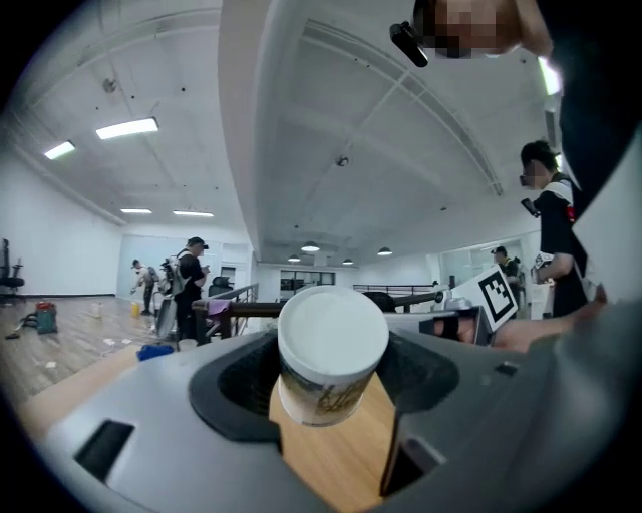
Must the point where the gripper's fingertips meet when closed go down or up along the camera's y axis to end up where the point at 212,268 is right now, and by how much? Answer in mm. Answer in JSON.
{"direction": "down", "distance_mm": 402}

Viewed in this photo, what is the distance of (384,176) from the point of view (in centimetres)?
305.3

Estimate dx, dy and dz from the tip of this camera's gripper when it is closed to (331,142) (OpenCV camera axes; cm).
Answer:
(11.0, -202.1, 218.8)

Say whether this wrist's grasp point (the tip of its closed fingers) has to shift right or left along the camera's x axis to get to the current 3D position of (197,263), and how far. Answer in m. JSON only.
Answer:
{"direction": "left", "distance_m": 1.429}

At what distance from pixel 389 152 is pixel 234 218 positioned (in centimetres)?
542.9

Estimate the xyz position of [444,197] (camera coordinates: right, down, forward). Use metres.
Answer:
(3.405, -1.620, 3.490)

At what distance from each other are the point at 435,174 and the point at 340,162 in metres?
2.400

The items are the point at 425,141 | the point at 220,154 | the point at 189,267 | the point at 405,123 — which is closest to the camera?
the point at 189,267

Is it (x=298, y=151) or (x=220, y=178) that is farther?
(x=220, y=178)

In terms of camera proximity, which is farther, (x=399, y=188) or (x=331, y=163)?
(x=399, y=188)

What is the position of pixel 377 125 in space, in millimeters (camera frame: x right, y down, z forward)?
(834, -2044, 1890)

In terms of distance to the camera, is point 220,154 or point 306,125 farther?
point 220,154

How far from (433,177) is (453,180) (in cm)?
60.6

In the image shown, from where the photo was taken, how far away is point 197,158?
8.431 ft

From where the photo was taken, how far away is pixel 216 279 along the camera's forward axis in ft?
7.129

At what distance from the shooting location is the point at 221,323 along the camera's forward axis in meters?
0.702

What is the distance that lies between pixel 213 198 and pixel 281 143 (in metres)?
3.544

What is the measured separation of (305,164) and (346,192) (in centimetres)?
131.7

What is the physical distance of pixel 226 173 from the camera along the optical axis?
3267 mm

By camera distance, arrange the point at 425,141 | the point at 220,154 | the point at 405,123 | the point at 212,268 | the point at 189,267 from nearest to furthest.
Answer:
the point at 189,267
the point at 405,123
the point at 425,141
the point at 220,154
the point at 212,268

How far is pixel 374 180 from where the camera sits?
3219mm

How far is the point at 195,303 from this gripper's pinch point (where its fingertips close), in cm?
92.2

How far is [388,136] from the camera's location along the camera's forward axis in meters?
2.071

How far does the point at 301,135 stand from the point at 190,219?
16.626 ft

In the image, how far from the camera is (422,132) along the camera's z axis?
1851 millimetres

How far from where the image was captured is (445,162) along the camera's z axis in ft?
7.732

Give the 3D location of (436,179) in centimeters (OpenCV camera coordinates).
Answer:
(266.1, -178.7, 290.1)
